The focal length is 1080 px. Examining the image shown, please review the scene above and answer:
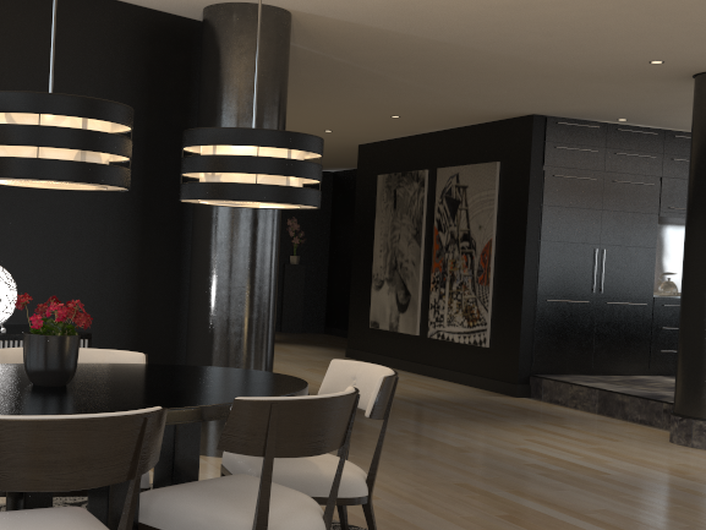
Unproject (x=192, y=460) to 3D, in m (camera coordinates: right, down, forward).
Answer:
(-0.58, 0.71, 3.85)

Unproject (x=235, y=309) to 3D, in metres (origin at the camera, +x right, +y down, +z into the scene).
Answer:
(-0.71, 0.27, 6.47)

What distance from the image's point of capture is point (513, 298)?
10742 mm

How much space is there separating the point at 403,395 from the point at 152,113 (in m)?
4.42

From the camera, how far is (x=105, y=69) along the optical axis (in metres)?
6.44

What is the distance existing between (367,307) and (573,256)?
3371 millimetres

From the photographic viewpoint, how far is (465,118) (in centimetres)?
1110

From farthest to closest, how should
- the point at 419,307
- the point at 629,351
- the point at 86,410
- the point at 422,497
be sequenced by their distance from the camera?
1. the point at 419,307
2. the point at 629,351
3. the point at 422,497
4. the point at 86,410

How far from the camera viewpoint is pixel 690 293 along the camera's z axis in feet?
26.8

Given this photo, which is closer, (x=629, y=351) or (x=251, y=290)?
(x=251, y=290)

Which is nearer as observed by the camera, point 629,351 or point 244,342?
point 244,342

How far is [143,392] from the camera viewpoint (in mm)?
3405

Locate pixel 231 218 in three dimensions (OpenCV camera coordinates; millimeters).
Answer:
(-729, -279, 6461)

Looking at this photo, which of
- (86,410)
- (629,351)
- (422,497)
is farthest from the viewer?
(629,351)

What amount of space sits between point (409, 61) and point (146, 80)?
7.52 feet

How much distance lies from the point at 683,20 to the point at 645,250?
16.2 ft

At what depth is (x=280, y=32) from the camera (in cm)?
658

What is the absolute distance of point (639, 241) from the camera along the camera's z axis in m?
11.2

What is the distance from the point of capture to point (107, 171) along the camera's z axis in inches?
129

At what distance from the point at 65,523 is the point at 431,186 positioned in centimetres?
957

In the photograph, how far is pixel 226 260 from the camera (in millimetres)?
6459

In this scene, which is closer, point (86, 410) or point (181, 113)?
point (86, 410)

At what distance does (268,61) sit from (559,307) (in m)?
5.21
